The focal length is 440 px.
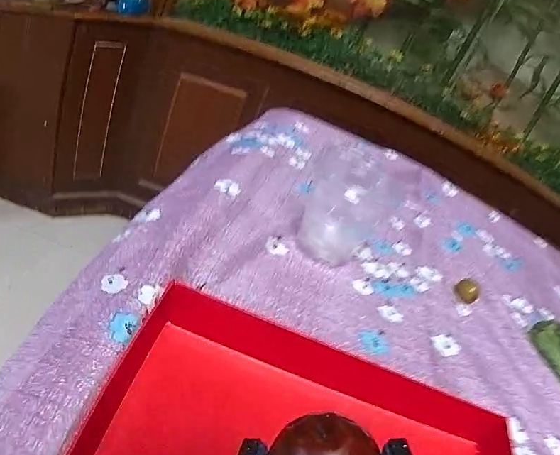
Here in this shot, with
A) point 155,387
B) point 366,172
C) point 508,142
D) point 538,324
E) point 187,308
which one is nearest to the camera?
point 155,387

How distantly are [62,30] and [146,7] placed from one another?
25.8cm

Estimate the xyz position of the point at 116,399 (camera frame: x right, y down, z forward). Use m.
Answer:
(-0.083, 0.080, 0.193)

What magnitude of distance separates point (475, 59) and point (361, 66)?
0.350 meters

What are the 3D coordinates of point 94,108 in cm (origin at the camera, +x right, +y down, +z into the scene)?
(-59.8, -41.5, 130.4)

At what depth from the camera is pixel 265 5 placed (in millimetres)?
1205

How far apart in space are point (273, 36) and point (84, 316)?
1182 millimetres

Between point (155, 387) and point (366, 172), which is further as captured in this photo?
point (366, 172)

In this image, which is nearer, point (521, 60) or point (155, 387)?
point (155, 387)

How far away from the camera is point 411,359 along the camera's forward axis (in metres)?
0.304

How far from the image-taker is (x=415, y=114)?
122.6cm

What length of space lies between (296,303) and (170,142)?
1.208m

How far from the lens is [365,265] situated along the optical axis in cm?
39.3

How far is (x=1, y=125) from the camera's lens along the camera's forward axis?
1.281m

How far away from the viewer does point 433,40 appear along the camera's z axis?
1189mm

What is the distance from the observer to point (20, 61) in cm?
115.9

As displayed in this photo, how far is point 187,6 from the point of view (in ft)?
4.071

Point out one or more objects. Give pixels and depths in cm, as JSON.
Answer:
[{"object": "tablecloth", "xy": [58, 356], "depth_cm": 20.7}]
